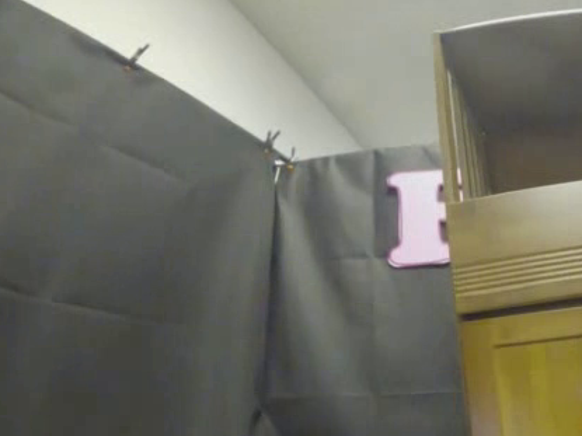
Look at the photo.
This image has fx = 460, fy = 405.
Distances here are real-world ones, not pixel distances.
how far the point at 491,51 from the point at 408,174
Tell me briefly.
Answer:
Estimated: 62 cm.
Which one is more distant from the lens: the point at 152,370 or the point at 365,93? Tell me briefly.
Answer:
The point at 365,93, I'd say.
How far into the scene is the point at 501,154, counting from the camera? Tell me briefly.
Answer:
Maybe 99 cm.
